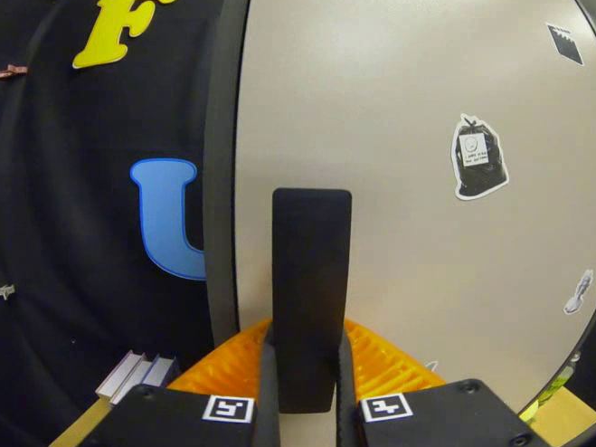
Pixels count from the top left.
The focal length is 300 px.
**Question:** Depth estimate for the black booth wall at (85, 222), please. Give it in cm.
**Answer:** 59.4 cm

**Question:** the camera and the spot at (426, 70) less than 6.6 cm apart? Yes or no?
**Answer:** no

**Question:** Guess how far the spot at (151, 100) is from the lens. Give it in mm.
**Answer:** 568 mm

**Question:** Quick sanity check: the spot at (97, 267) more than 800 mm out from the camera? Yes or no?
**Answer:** no

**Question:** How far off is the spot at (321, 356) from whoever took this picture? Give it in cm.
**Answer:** 11.9 cm

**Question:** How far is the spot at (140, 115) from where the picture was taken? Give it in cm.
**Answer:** 57.0 cm

